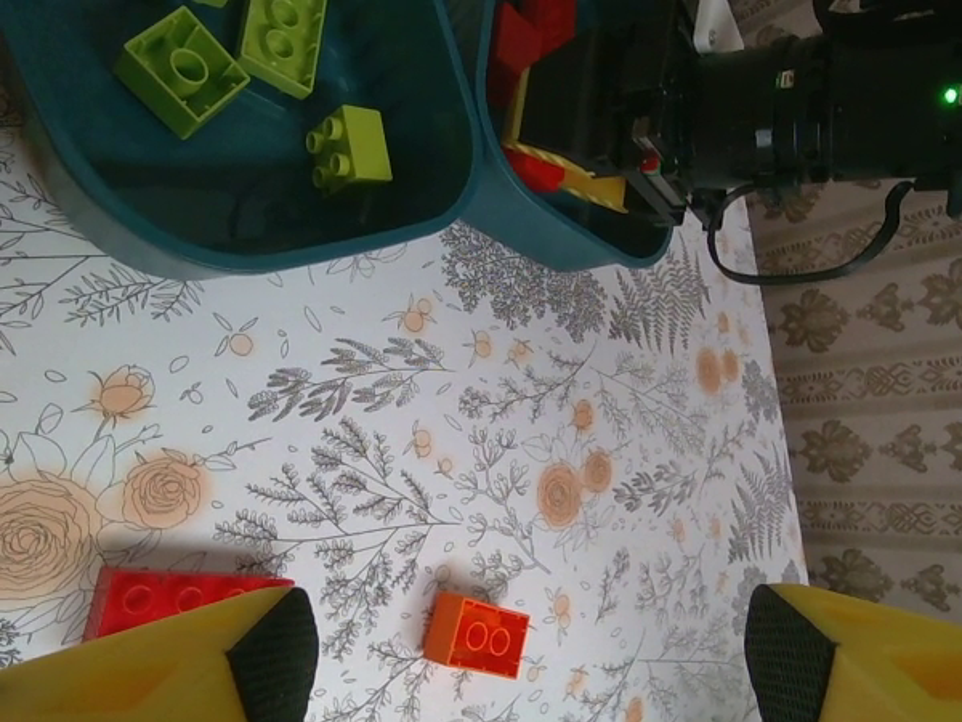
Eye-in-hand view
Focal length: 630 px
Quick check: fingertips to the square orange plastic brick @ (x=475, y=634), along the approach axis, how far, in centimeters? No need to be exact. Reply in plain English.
In the pointing direction, the distance still to close between the jaws and the square orange plastic brick @ (x=475, y=634) is 15cm.
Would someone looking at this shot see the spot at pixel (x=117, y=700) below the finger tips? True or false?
True.
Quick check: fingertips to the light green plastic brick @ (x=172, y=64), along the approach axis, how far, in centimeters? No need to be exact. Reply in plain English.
In the pointing direction, the distance still to close between the jaws and the light green plastic brick @ (x=172, y=64) is 18cm.
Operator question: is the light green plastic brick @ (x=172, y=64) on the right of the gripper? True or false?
false
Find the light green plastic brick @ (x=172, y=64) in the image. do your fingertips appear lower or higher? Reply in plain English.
In the image, the fingertips appear lower than the light green plastic brick @ (x=172, y=64).
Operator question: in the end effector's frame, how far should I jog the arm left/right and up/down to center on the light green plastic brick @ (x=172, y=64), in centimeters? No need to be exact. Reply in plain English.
In the gripper frame, pointing the fingers straight at the light green plastic brick @ (x=172, y=64) calls for a shift of 13cm left and 8cm up.
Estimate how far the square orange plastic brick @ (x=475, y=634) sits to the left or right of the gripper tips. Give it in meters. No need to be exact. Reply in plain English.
Centering the tool tip on the square orange plastic brick @ (x=475, y=634) calls for a sideways translation of 0.02m left.
